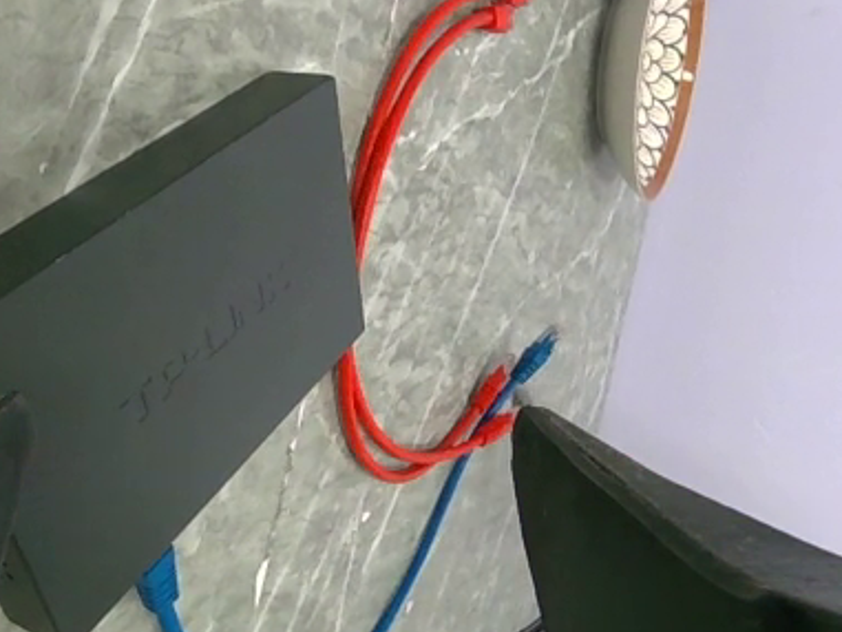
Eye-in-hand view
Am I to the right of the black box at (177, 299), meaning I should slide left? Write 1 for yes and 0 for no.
1
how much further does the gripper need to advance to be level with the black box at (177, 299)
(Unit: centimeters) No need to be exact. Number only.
7
